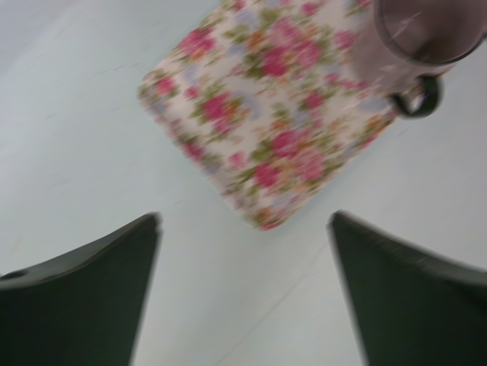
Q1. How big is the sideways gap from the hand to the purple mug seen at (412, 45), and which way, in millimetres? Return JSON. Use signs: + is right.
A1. {"right_mm": 173}

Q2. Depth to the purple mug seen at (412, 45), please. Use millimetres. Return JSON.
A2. {"answer_mm": 305}

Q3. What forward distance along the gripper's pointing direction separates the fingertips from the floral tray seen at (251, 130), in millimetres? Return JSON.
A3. {"answer_mm": 169}

